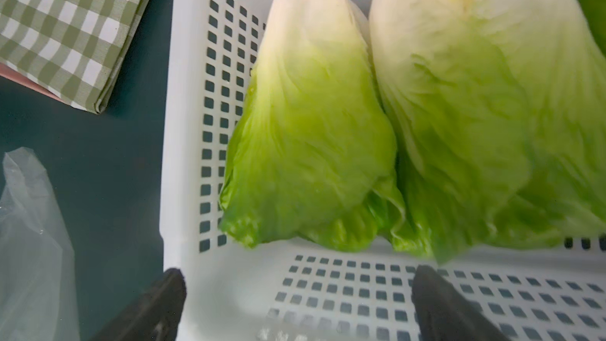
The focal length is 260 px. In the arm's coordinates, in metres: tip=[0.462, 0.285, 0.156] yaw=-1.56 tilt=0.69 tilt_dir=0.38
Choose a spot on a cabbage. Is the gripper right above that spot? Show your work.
Cabbage: pixel (333, 125)
Going straight down, the gripper lands at: (343, 226)
Offset right in the picture ≈ 0.011 m, ignoring height (the point only appears left of the landing spot because of the viewpoint)
Offset up in the picture ≈ 0.061 m
Picture right, in the arm's axes = (cos(yaw), sin(yaw)) = (cos(-1.56), sin(-1.56)) = (0.011, -1.000)
Picture up, in the arm's axes = (-sin(yaw), cos(yaw)) = (1.000, 0.011)
Move = offset right × picture right + offset up × picture up = 0.011 × (0.011, -1.000) + 0.061 × (1.000, 0.011) = (0.061, -0.010) m
Target = tip + move = (0.462, 0.285) + (0.061, -0.010) = (0.523, 0.275) m
Distance to move = √(0.061² + (-0.010)²) = 0.062 m
Lined up (within 0.02 m)? 0.062 ≥ 0.02, so no
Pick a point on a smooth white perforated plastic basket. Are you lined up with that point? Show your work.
Smooth white perforated plastic basket: pixel (585, 312)
Going straight down, the gripper lands at: (343, 226)
Offset right in the picture ≈ 0.122 m
Offset up in the picture ≈ -0.022 m
Picture right, in the arm's axes = (cos(yaw), sin(yaw)) = (cos(-1.56), sin(-1.56)) = (0.011, -1.000)
Picture up, in the arm's axes = (-sin(yaw), cos(yaw)) = (1.000, 0.011)
Move = offset right × picture right + offset up × picture up = 0.122 × (0.011, -1.000) + (-0.022) × (1.000, 0.011) = (-0.021, -0.122) m
Target = tip + move = (0.462, 0.285) + (-0.021, -0.122) = (0.441, 0.163) m
Distance to move = √((-0.021)² + (-0.122)²) = 0.124 m
Lined up (within 0.02 m)? 0.124 ≥ 0.02, so no
